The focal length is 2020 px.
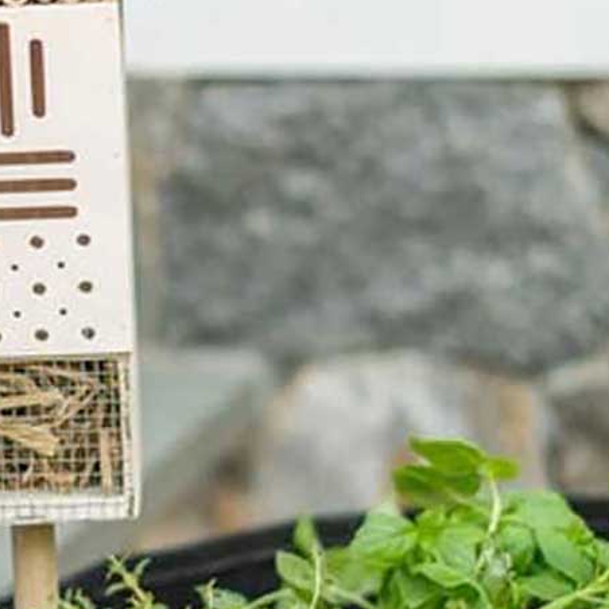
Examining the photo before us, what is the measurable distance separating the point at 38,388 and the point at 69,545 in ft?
1.73

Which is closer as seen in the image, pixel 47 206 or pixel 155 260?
pixel 47 206

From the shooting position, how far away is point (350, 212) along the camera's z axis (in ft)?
6.49

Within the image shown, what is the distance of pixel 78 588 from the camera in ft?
4.38

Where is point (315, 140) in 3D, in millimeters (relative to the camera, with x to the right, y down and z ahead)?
(11, -158, 1965)

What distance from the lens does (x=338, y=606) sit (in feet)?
4.44

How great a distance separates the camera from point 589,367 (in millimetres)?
1960

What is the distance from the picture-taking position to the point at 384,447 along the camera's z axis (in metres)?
2.01

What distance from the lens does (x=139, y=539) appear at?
1.92m

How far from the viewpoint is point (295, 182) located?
198 centimetres

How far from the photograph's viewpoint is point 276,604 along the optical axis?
4.44 feet

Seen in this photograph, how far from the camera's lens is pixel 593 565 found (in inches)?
49.4

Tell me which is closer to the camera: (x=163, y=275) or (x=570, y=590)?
(x=570, y=590)

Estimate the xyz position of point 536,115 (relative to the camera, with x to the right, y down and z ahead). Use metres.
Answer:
(0.22, -0.18, 1.92)

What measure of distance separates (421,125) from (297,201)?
0.14 m

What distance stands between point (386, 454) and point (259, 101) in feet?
1.22

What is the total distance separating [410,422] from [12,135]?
93cm

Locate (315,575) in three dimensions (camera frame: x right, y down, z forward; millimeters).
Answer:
(7, 166, 1230)

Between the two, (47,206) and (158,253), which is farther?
(158,253)

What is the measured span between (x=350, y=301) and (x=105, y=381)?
86cm

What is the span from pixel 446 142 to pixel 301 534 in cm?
65
